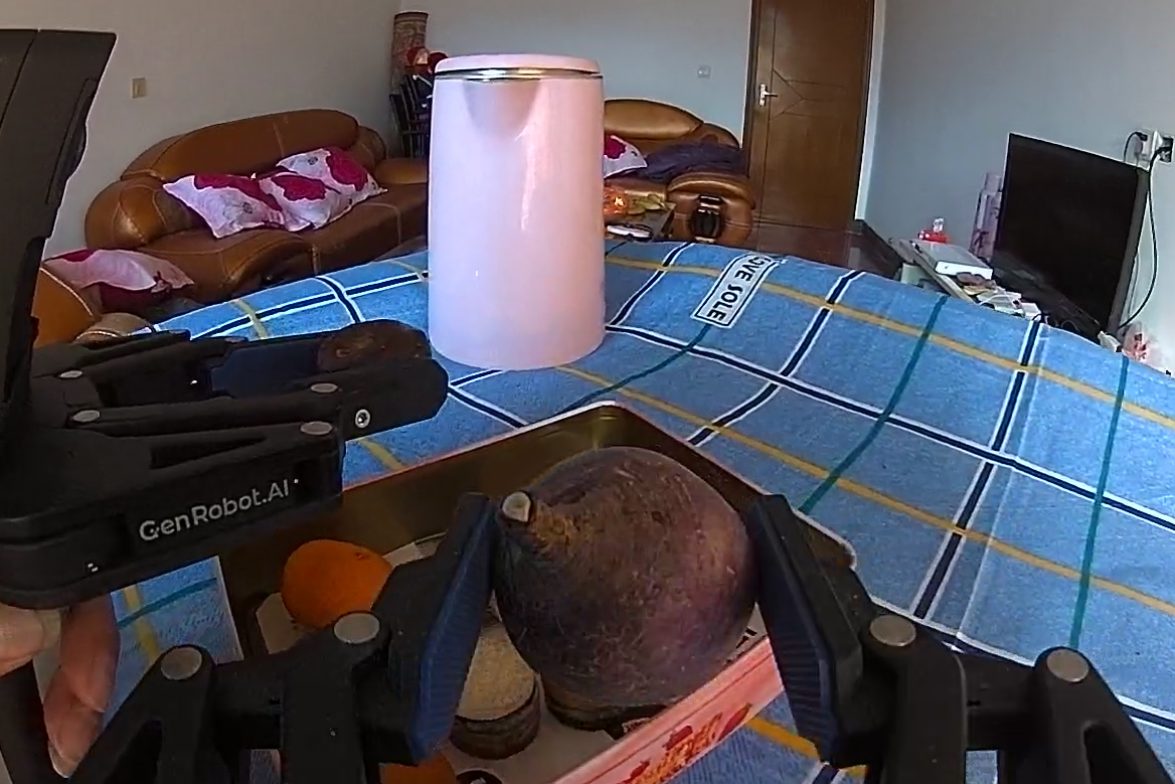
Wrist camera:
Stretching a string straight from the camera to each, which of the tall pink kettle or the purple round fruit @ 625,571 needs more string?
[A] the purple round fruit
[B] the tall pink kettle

B

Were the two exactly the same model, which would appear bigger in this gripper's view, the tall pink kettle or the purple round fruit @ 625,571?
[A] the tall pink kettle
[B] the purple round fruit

B

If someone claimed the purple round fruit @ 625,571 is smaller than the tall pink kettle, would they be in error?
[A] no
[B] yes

A

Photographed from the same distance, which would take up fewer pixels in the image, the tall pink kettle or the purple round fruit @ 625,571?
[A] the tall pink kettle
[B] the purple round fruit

B

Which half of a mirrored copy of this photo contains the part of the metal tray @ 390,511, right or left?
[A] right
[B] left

A

